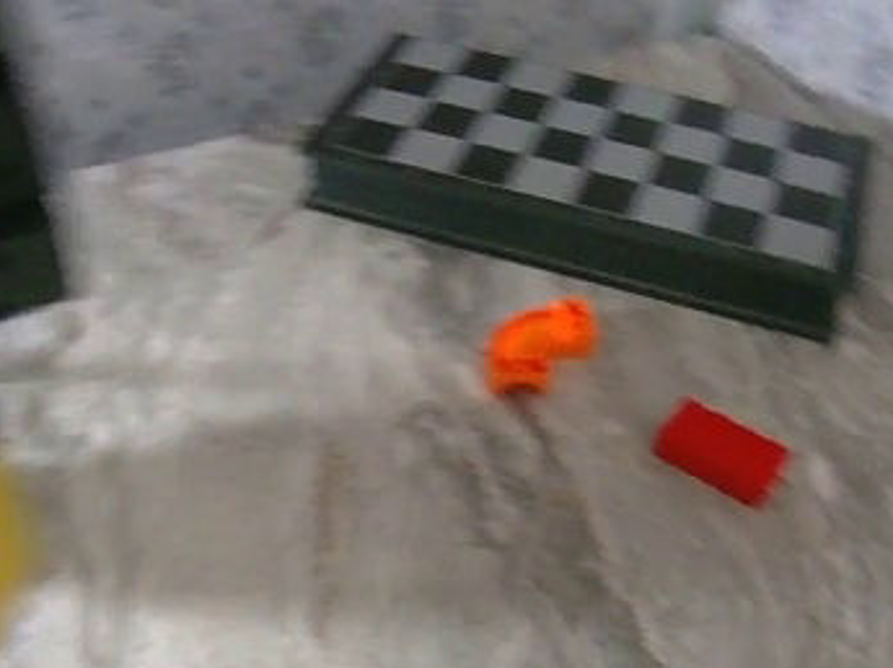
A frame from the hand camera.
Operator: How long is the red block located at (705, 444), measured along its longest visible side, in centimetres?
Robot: 6.3 cm
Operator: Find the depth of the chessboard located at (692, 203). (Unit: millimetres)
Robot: 631 mm
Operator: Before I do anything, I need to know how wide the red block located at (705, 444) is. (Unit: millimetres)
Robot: 35 mm
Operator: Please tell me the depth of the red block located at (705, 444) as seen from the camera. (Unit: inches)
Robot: 20.7 in
